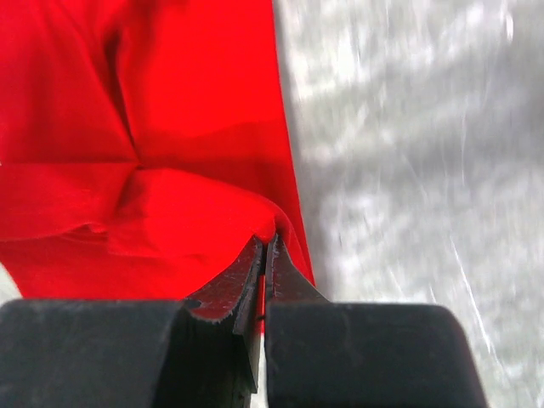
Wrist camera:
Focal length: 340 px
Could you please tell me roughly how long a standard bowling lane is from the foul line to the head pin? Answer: It is 60 feet, or about 18.3 metres, long.
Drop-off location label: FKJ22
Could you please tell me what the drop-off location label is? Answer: FKJ22
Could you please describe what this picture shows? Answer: A dark gripper is at a fold of bright red fabric lying on a shiny, scratched grey surface.
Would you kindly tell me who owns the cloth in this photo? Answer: The photo can't tell me that.
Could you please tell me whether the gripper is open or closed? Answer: It looks closed.
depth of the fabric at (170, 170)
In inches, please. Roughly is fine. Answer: 8
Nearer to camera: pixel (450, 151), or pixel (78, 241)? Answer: pixel (450, 151)
